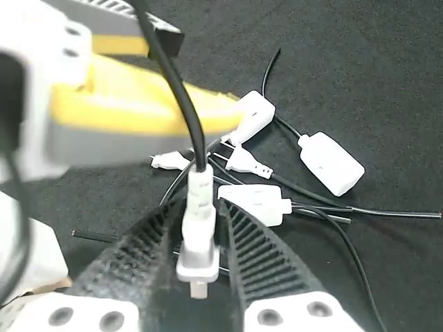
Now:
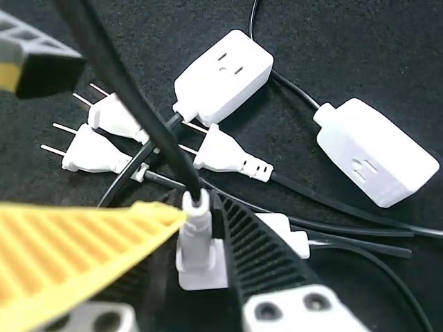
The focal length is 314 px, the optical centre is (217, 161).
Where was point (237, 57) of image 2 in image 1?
[253, 106]
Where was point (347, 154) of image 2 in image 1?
[316, 164]
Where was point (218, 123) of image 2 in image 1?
[241, 143]
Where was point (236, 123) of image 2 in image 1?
[252, 145]
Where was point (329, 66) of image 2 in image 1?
[310, 113]
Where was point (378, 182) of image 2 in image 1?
[332, 180]
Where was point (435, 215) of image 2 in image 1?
[370, 203]
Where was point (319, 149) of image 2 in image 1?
[301, 161]
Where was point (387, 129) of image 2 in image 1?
[336, 149]
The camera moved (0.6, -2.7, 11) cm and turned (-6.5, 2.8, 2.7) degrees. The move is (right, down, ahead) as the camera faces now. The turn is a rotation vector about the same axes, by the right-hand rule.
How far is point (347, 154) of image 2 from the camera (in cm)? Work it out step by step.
Same point in image 1: (316, 164)
Lens distortion: small
With the camera's turn undone = (316, 164) rotated by (6.5, -2.8, -2.7) degrees = (299, 124)
Parallax in x = 299 - 347 = -48 px
Pixels from centre = 299 - 217 = 82 px
Depth = (focal length × move right - pixels from centre × move ahead) / parallax = (314 × 0.6 - 82 × 11) / (-48) = (188.4 - 902) / (-48) = -713.6 / (-48) = 14.9 cm
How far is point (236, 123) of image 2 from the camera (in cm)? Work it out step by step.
Same point in image 1: (252, 145)
Lens distortion: small
With the camera's turn undone = (252, 145) rotated by (6.5, -2.8, -2.7) degrees = (235, 108)
Parallax in y = 108 - 123 = -15 px
Pixels from centre = 108 - 161 = -53 px
Depth = (focal length × move down - pixels from centre × move ahead) / parallax = (314 × (-2.7) - (-53) × 11) / (-15) = (-847.8 - (-583)) / (-15) = -264.8 / (-15) = 17.7 cm
